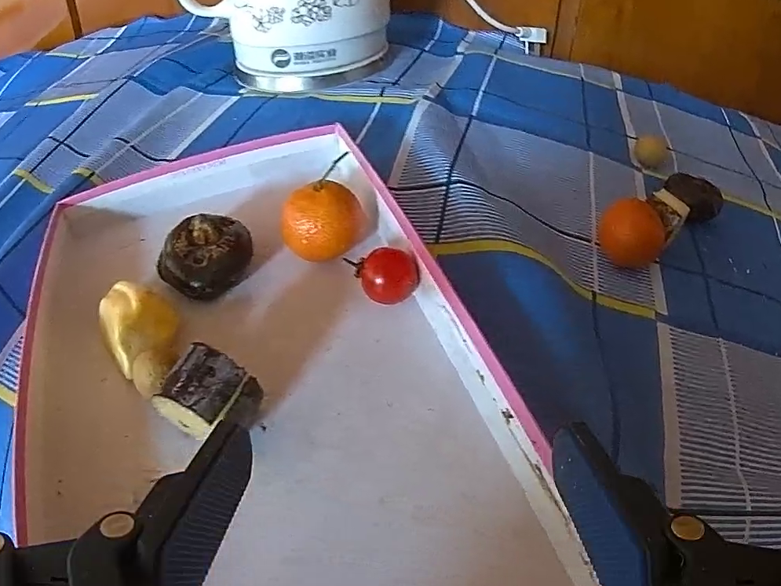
Q1. Assuming grippers parked at each side edge of the image and the closer one picks things up, will the left gripper pick up the blue checked cloth near 750,374?
A. yes
B. no
A1. B.

Q2. Suppose the small tan ball-shaped fruit near 650,151 gets nudged to the right in the picture; would it end up more centred?
A. yes
B. no
A2. B.

Q3. Dragging the mouse pointer from the orange near 323,218 to the small tan ball-shaped fruit near 650,151 in this image, which way would it move, right or left?
A. left
B. right
A3. B.

